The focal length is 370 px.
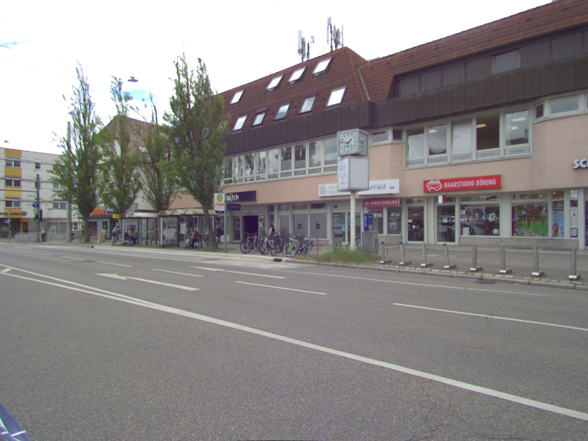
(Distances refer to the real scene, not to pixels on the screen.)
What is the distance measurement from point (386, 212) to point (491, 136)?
8.72 meters

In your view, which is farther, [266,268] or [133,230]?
[133,230]

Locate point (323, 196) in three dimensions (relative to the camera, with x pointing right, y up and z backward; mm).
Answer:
(1904, 1519, -23455)

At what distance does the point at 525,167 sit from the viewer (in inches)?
700

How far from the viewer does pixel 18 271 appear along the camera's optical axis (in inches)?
478

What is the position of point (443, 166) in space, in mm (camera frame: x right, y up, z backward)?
(8065, 2850, -20182)

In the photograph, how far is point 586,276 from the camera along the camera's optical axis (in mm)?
9911

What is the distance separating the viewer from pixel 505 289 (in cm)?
872

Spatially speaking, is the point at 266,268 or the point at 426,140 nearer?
the point at 266,268

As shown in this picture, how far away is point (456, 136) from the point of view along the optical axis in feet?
65.7

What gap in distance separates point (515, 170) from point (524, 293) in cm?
1223

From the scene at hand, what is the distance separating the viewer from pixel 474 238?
19.8 m

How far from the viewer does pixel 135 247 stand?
29.0 metres

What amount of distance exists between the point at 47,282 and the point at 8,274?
305 cm

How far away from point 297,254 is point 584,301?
36.5ft

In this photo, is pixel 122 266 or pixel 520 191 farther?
pixel 520 191

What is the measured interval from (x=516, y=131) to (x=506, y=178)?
2.42 m

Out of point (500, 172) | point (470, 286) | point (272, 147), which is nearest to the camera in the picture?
point (470, 286)

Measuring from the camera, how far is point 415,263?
44.5ft

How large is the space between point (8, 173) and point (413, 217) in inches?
2655

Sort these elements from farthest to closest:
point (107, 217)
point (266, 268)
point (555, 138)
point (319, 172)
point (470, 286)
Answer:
point (107, 217), point (319, 172), point (555, 138), point (266, 268), point (470, 286)

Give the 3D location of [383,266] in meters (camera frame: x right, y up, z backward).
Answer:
(3.19, -1.59, -13.20)

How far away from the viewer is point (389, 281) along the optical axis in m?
10.1
